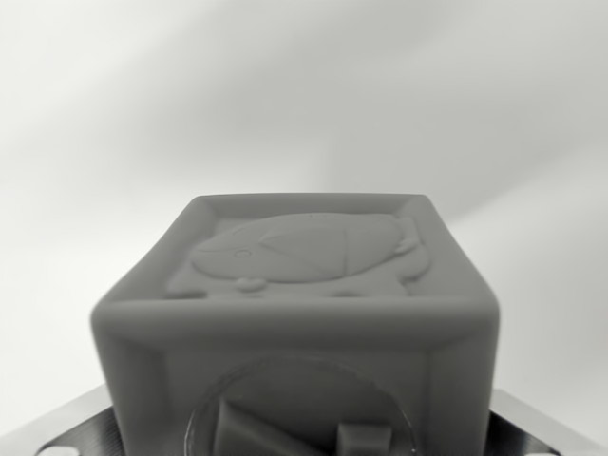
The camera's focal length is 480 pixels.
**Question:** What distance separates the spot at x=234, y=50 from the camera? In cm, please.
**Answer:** 16.9 centimeters

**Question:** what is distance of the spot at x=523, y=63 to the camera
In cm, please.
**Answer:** 16.9 centimeters

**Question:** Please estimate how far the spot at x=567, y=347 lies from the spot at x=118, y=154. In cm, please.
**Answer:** 19.6 centimeters

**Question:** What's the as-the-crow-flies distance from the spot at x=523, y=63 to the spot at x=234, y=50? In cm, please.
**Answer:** 10.1 centimeters

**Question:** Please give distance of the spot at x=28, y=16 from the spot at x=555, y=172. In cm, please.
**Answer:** 19.6 centimeters

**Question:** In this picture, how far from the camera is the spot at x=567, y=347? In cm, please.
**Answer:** 20.2 centimeters

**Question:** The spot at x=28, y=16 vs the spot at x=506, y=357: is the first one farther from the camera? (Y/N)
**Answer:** N

